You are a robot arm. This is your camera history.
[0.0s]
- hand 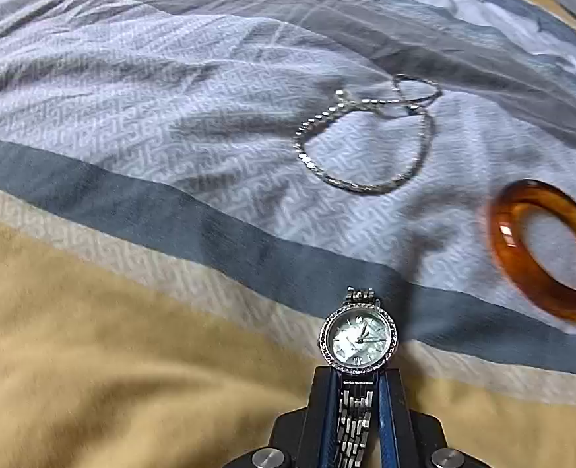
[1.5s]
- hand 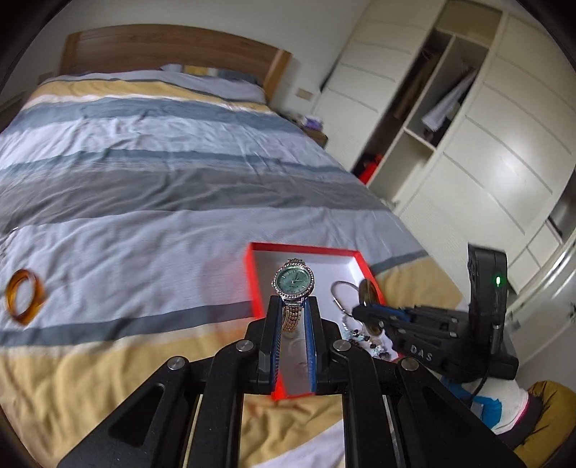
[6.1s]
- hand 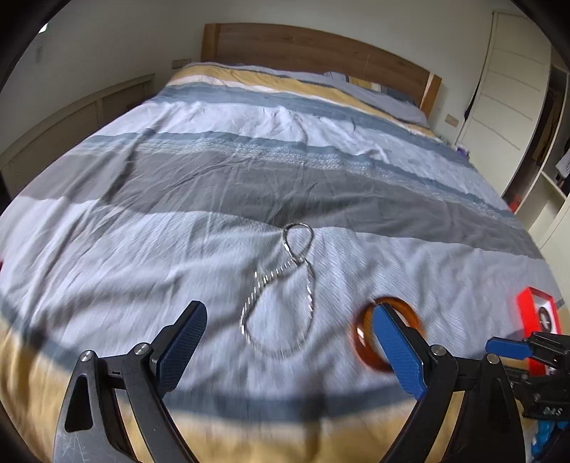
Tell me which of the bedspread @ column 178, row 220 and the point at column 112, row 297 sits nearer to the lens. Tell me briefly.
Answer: The point at column 112, row 297 is nearer.
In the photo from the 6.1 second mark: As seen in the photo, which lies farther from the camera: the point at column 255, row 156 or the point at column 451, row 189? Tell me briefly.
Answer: The point at column 451, row 189 is more distant.
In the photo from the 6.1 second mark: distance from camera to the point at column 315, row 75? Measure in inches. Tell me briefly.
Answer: The camera is 40.6 inches from the point at column 315, row 75.
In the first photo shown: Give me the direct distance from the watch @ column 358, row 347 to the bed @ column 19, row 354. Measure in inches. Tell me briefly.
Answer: It comes to 4.0 inches.
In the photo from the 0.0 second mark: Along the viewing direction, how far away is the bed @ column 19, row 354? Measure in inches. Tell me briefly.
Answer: It's 3.8 inches away.
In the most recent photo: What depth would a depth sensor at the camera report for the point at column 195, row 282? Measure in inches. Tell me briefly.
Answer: Close to 7.0 inches.
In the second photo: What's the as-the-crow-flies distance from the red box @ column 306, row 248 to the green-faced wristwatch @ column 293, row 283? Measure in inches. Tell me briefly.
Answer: I'd say 9.3 inches.
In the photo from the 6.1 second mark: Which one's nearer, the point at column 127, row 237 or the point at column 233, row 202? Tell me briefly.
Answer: The point at column 127, row 237 is nearer.
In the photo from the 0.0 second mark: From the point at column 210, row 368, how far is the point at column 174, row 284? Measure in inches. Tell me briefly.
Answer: About 1.2 inches.
